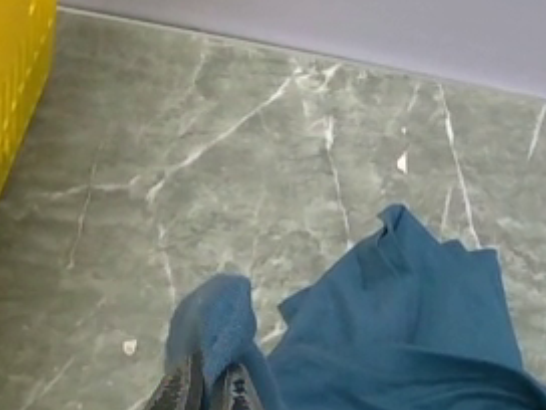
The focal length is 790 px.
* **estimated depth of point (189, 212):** 541 mm
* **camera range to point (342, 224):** 560 mm
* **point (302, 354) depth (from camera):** 468 mm
